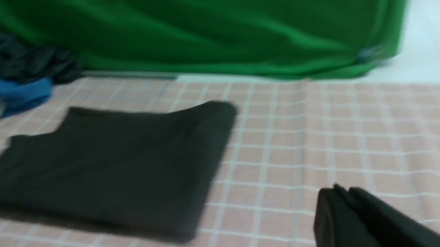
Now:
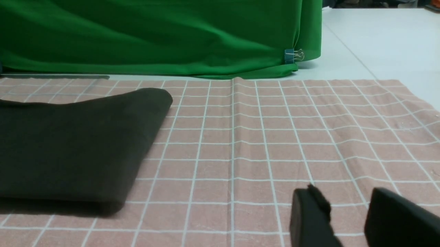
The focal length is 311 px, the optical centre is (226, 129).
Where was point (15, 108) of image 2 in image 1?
[99, 116]
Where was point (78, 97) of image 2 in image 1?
[151, 103]
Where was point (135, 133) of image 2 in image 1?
[204, 154]
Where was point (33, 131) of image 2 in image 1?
[117, 146]
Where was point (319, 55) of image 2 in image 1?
[399, 52]
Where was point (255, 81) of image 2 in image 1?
[324, 86]
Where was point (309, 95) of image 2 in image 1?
[383, 106]
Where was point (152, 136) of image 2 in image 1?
[219, 155]
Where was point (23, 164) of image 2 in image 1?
[111, 183]
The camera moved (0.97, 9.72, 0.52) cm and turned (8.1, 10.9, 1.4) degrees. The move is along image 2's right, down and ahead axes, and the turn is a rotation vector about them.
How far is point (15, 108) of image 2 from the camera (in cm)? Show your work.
Same point in image 1: (99, 116)
Lens distortion: small
Corrected for the turn = (99, 116) rotated by (-8.1, -10.9, -1.4) degrees = (22, 165)
Disparity in y = 165 − 108 = 57 px
Pixels from centre = 165 − 129 = 36 px
Depth = (focal length × move down − pixels from centre × move ahead) ÷ disparity = (311 × 9.72 − 36 × 0.52) ÷ 57 = (3022.92 − 18.72) ÷ 57 = 3004.2 ÷ 57 = 52.7 cm
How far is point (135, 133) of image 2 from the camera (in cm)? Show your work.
Same point in image 1: (204, 154)
Lens distortion: small
Corrected for the turn = (204, 154) rotated by (-8.1, -10.9, -1.4) degrees = (143, 202)
Disparity in y = 202 − 133 = 69 px
Pixels from centre = 202 − 129 = 73 px
Depth = (focal length × move down − pixels from centre × move ahead) ÷ disparity = (311 × 9.72 − 73 × 0.52) ÷ 69 = (3022.92 − 37.96) ÷ 69 = 2984.96 ÷ 69 = 43.3 cm
